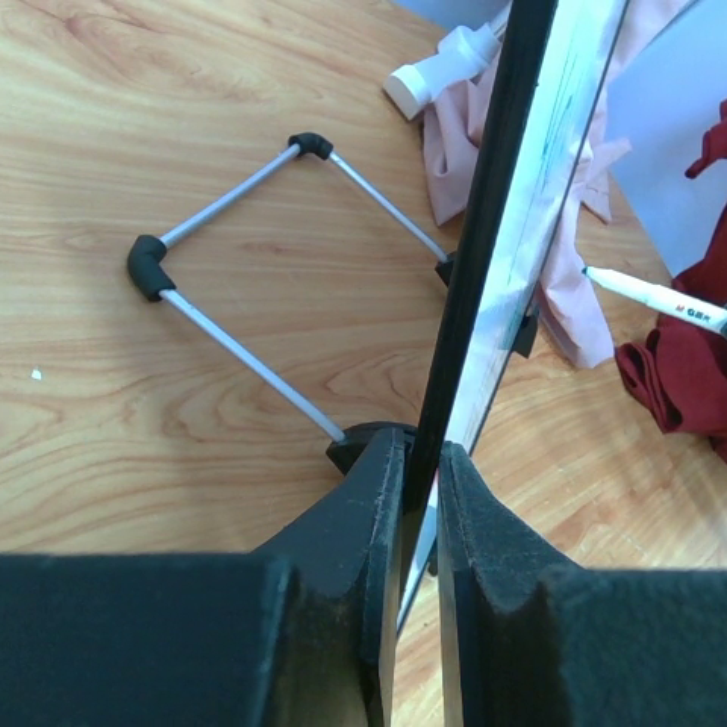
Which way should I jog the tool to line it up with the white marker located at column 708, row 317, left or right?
right
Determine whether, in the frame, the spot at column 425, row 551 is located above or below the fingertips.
below
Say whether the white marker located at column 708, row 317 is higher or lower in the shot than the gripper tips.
higher
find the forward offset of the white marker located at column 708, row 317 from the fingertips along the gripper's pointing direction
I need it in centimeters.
approx. 11.1 cm
